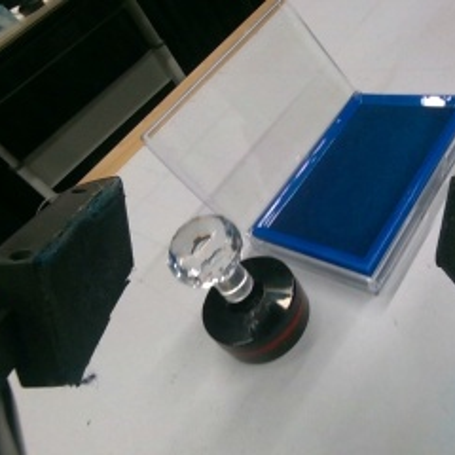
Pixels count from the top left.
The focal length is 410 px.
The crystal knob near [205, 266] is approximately 32mm in width.
